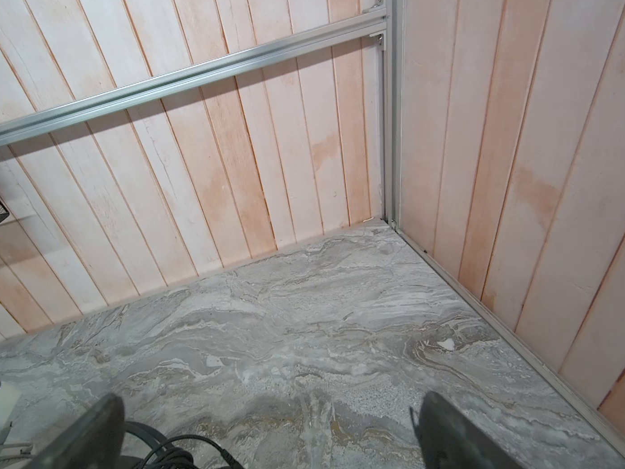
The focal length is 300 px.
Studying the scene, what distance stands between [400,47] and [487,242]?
346 millimetres

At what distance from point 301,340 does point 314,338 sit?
0.070 ft

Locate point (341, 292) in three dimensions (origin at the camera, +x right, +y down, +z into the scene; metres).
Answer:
(0.046, 0.100, 0.567)

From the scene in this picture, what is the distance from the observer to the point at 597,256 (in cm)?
38.1

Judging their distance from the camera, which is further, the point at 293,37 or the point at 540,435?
the point at 293,37

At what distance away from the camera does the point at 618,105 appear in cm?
32.8

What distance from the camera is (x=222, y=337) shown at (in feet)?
1.697

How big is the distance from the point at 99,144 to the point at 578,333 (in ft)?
2.547

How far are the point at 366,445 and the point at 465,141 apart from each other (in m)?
0.429

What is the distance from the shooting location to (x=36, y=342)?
22.27 inches

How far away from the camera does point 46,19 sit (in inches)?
16.27

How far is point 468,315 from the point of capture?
497 mm

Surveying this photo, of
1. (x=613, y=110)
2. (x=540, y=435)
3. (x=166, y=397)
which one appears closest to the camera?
(x=613, y=110)

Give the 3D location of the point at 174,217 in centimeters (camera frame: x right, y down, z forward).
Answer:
(-30.2, -3.4, 61.6)

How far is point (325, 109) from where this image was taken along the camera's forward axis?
61.7cm

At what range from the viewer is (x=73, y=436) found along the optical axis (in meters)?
0.063

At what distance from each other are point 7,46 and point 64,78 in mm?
82

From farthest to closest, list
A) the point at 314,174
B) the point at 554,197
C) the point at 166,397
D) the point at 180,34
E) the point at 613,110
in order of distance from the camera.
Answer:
1. the point at 314,174
2. the point at 180,34
3. the point at 166,397
4. the point at 554,197
5. the point at 613,110

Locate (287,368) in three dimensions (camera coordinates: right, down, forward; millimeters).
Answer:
(-43, 193, 457)

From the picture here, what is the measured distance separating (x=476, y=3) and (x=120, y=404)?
539mm

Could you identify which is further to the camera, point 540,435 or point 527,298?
point 527,298

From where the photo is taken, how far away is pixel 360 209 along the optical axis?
74.9 cm

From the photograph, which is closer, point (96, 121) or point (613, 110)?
point (613, 110)
